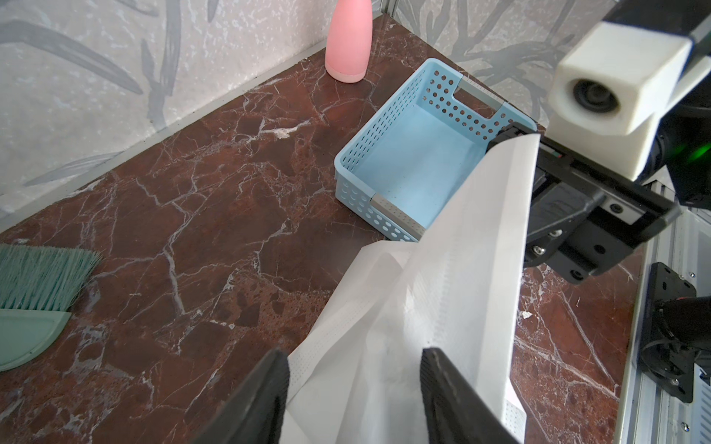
the basket located at (411, 156) separation from fingertips: 0.391 m
